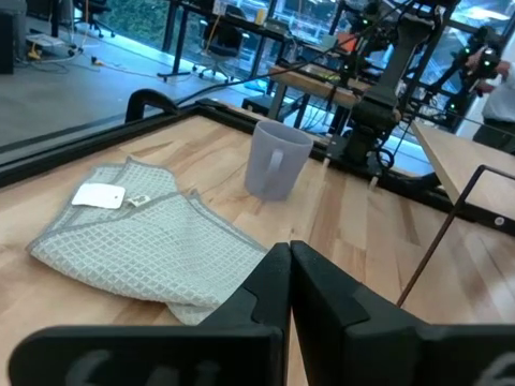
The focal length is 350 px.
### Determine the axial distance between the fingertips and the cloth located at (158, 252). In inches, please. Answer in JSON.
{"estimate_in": 7.1}

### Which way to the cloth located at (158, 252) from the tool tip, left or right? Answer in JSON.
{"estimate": "left"}

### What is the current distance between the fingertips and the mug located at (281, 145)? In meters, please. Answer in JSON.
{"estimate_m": 0.377}

